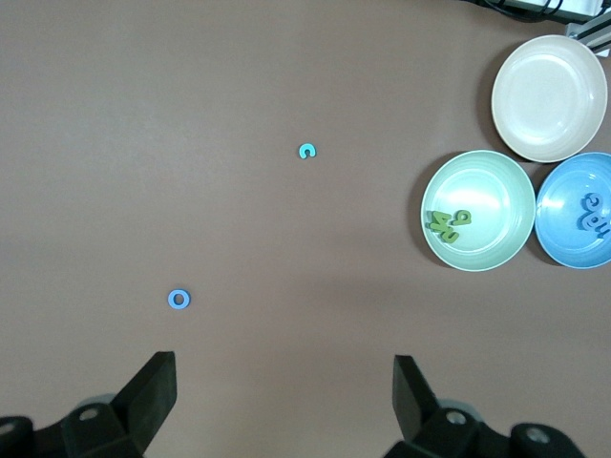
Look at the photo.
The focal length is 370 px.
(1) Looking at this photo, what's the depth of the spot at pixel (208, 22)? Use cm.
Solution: approx. 54.7 centimetres
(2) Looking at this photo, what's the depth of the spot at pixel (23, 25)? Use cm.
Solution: approx. 52.3 centimetres
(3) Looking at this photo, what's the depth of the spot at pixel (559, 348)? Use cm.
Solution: approx. 67.3 centimetres
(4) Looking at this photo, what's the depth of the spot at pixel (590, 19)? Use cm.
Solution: approx. 57.9 centimetres
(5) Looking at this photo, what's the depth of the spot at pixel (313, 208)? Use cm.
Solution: approx. 59.7 centimetres
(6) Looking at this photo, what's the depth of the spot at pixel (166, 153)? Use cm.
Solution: approx. 56.5 centimetres
